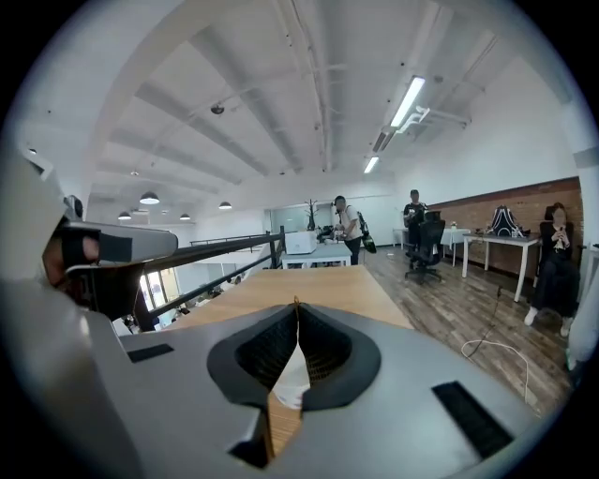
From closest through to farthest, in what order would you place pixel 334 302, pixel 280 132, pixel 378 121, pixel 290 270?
1. pixel 334 302
2. pixel 290 270
3. pixel 378 121
4. pixel 280 132

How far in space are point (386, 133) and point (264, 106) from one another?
2497 millimetres

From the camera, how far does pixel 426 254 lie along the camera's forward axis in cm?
179.8

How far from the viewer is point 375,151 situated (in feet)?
9.258

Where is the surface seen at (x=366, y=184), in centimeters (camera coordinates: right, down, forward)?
(262.7, -218.0, 505.8)

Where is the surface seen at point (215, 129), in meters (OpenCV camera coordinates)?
(-2.090, -2.700, 2.648)

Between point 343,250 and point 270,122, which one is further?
point 270,122

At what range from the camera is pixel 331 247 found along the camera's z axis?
1943mm

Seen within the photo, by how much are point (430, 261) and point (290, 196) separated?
535.1cm

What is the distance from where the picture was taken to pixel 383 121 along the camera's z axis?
2.373 metres

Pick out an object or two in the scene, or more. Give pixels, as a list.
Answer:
- cup (292, 378)

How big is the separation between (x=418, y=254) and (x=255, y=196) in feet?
20.531

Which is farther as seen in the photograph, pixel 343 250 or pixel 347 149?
pixel 347 149

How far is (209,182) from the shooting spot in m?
5.365

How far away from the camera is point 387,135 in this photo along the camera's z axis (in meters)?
2.161

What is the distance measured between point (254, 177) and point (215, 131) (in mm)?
3361

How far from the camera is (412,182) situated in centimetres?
357.1

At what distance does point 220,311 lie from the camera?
1.732ft
